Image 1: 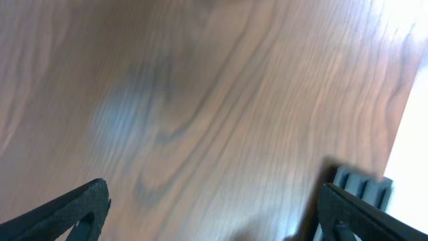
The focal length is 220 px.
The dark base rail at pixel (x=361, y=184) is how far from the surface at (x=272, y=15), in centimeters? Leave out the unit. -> 23.1
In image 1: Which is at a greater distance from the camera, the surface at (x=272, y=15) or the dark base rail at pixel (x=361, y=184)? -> surface at (x=272, y=15)
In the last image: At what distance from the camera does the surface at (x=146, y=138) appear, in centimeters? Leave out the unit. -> 27.3
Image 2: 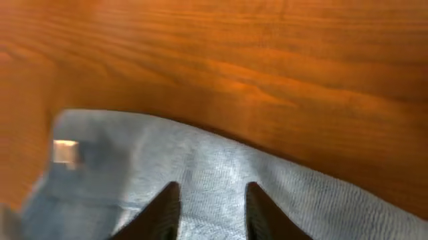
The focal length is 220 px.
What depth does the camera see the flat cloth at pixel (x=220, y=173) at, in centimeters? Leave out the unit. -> 16.8
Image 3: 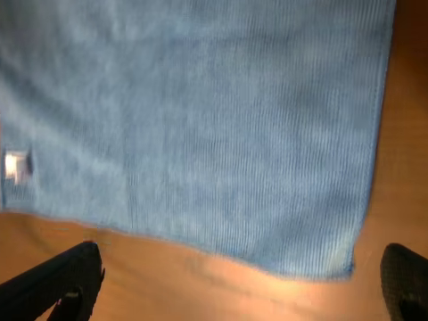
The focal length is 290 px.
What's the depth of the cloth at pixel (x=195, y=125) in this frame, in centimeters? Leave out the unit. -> 19.4
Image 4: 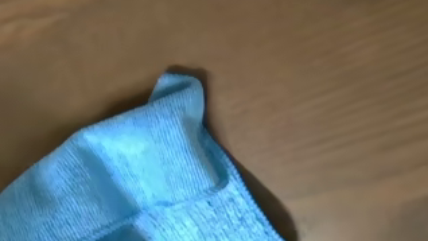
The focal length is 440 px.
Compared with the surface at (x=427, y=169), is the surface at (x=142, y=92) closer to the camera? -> nope
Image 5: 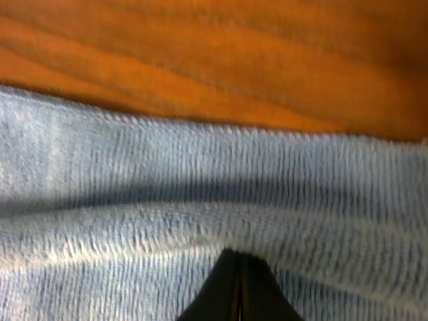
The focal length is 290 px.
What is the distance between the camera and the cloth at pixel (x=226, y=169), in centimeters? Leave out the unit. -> 9.8
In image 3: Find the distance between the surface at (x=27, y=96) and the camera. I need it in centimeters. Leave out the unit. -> 25.5
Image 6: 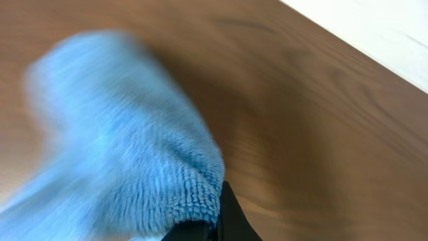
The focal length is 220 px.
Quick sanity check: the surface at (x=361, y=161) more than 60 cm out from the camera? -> nope
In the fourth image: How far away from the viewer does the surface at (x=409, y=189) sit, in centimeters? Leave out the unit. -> 24.3
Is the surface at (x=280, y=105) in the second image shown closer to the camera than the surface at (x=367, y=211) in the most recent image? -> yep
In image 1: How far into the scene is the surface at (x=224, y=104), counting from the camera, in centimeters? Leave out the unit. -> 27.3
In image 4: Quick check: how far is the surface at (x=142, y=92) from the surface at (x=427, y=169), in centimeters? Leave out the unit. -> 17.6
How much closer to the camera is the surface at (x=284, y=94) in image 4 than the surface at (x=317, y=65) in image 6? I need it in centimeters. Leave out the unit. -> 11.4
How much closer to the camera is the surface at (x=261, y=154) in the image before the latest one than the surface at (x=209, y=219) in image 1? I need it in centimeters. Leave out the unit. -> 16.0
